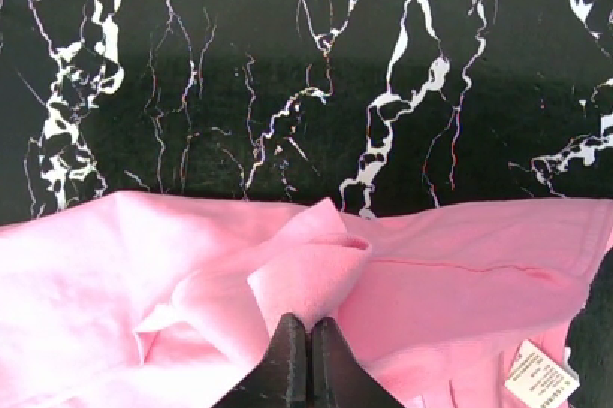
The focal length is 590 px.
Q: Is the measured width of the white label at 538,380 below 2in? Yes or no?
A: yes
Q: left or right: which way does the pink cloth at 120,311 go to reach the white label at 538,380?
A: right
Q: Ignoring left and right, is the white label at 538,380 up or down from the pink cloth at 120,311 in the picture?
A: down
